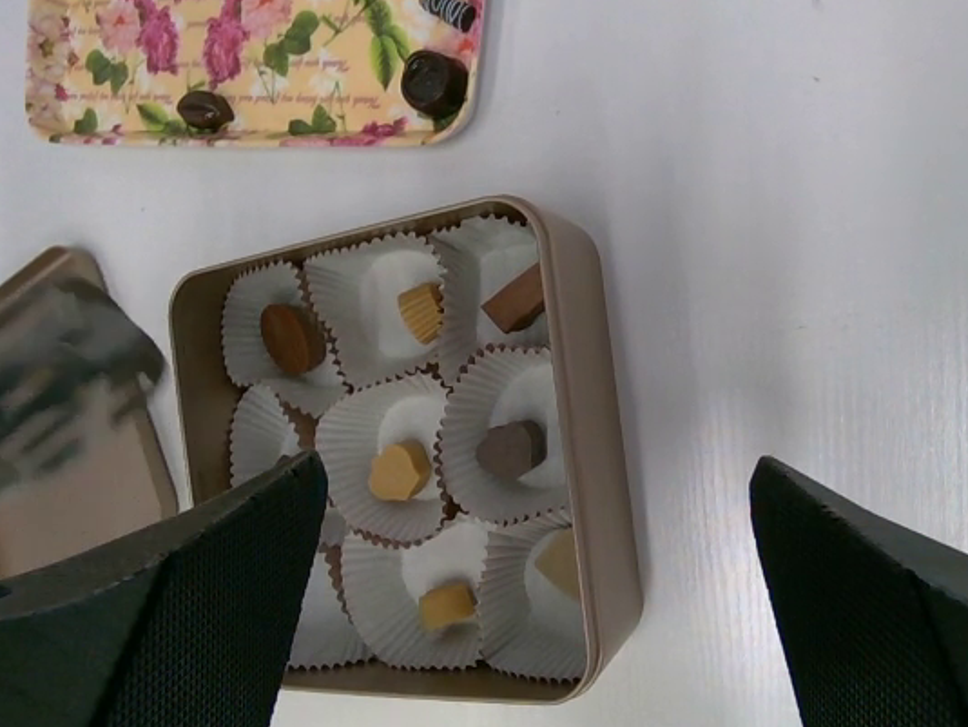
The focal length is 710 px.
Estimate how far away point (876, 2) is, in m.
0.252
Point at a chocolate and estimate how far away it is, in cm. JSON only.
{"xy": [434, 82], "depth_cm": 30.3}
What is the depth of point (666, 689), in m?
0.295
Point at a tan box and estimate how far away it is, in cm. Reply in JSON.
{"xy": [571, 269], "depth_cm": 26.4}
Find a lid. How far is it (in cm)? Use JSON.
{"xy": [116, 490], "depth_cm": 41.5}
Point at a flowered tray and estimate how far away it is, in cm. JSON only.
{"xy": [301, 37], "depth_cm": 34.4}
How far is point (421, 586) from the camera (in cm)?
33.2
